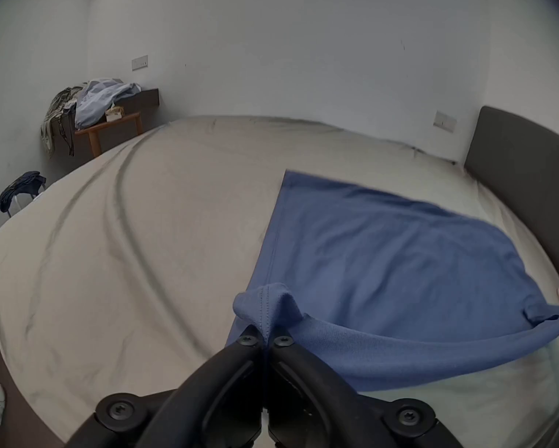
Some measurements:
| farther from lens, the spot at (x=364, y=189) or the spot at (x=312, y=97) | spot at (x=312, y=97) |
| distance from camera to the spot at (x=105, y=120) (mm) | 774 |
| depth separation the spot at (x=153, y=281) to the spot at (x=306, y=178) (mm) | 261 |
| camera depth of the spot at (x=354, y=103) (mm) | 1091 |
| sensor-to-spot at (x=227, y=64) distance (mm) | 1058 |
